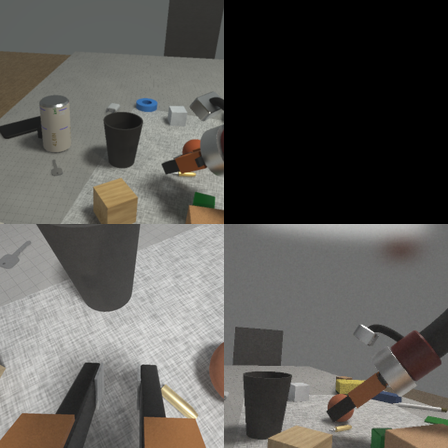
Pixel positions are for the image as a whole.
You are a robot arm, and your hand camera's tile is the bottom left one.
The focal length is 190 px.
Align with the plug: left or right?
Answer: right
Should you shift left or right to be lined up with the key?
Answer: left
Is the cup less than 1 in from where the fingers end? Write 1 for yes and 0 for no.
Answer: 0
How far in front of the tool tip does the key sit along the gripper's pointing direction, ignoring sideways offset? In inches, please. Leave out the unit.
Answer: 6.2
